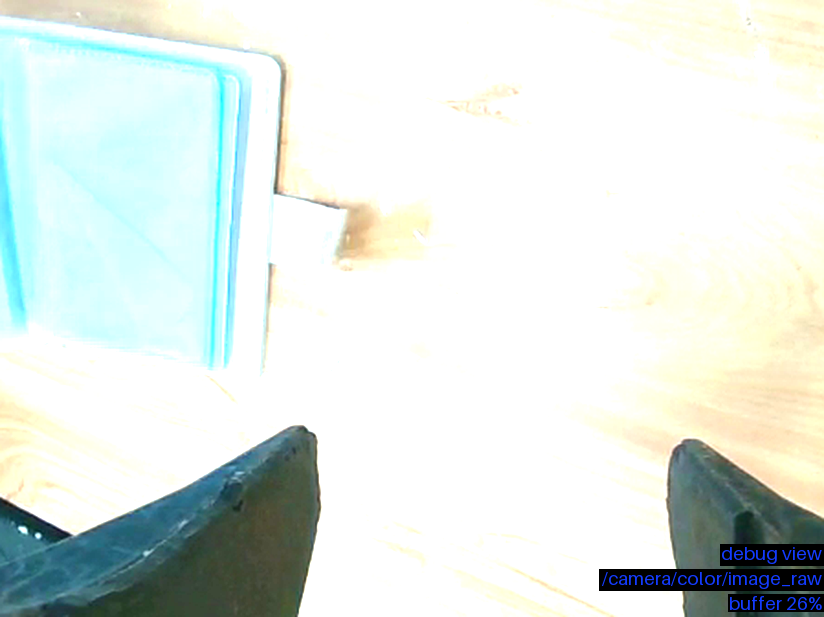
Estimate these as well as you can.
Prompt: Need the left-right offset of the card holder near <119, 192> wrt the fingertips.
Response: 121 mm left

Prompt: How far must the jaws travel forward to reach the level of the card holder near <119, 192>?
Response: 115 mm

